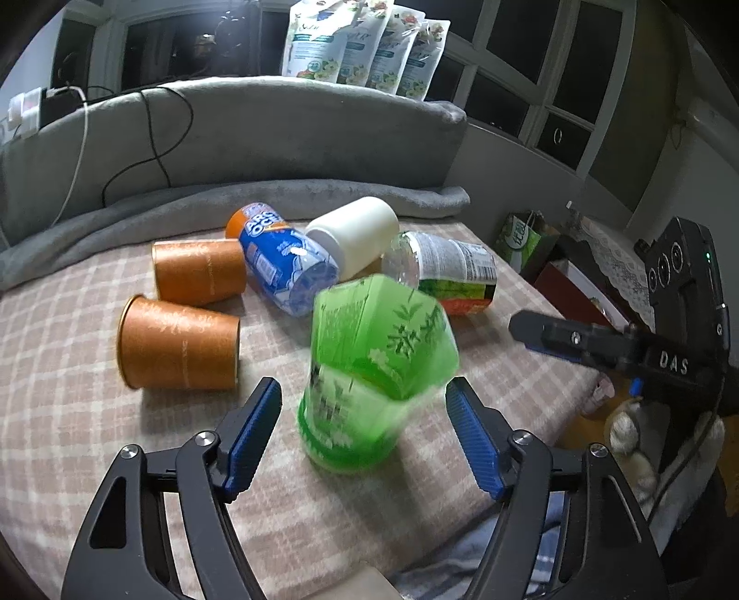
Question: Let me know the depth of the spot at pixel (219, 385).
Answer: Approximately 170 mm.

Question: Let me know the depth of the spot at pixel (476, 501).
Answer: Approximately 164 mm.

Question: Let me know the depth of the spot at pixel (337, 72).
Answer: Approximately 368 mm.

